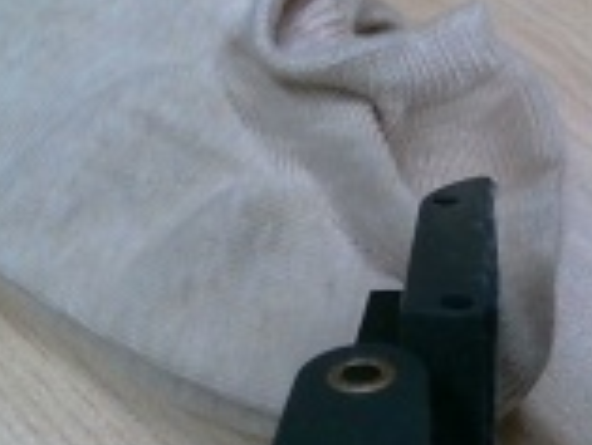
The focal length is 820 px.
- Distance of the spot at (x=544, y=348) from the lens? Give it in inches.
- Somewhere near 4.4 in.
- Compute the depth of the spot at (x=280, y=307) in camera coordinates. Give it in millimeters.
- Somewhere near 105 mm.
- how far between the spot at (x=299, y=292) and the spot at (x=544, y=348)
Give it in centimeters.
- Straight line: 3.6 cm.
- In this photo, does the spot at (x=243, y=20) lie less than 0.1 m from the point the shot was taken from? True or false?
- False.
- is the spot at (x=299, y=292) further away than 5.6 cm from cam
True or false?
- True.
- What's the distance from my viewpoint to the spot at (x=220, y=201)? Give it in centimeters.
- Approximately 11.7 cm.
